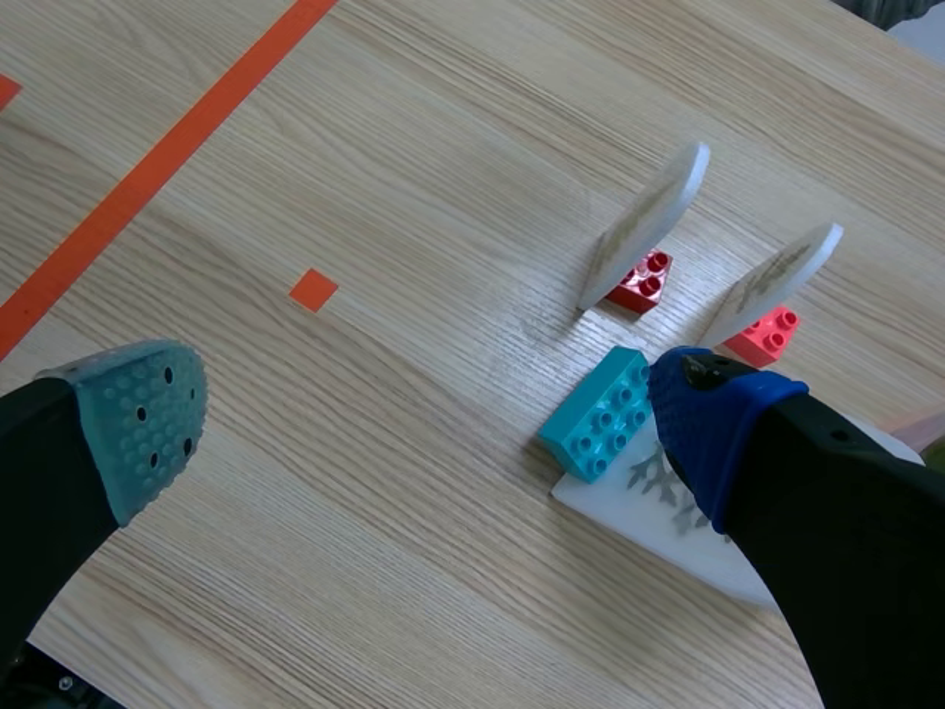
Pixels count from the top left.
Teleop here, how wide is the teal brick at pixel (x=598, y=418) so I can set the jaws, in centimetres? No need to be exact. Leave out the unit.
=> 4
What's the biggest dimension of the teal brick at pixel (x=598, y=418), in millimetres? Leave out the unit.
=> 68
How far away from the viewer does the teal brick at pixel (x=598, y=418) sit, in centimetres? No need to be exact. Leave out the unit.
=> 28
